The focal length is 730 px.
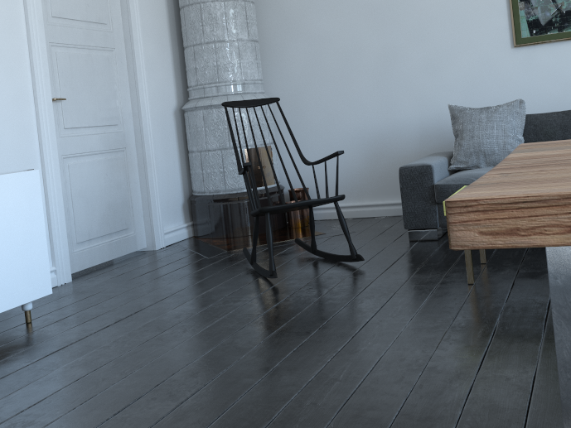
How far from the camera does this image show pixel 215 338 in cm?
303

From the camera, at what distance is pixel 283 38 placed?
19.6ft

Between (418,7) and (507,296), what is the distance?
3086 mm

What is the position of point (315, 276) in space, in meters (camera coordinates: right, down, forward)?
(0.16, 0.33, 3.97)

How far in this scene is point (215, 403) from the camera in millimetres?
2329

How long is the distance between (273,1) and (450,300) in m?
3.61

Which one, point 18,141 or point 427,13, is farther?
point 427,13

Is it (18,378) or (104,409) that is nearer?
(104,409)

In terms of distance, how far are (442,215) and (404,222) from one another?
24 centimetres

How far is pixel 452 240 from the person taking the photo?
89 centimetres

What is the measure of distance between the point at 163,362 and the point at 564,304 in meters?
1.95

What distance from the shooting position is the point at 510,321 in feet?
9.07

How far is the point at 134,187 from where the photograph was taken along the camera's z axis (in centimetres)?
539

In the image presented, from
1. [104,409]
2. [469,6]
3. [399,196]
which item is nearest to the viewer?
[104,409]

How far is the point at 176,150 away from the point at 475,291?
3205mm

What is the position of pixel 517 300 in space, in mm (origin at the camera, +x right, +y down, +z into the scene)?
(963, 356, 3036)

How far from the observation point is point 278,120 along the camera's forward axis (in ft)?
20.0

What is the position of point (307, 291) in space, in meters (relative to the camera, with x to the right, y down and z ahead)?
(0.11, 0.38, 3.63)

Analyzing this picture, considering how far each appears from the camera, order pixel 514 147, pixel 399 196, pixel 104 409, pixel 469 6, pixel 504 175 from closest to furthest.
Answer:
pixel 504 175, pixel 104 409, pixel 514 147, pixel 469 6, pixel 399 196

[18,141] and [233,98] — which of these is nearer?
[18,141]

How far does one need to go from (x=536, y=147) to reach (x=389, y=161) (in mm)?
4147

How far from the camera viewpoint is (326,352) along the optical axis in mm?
2681

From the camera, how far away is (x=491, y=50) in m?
5.33
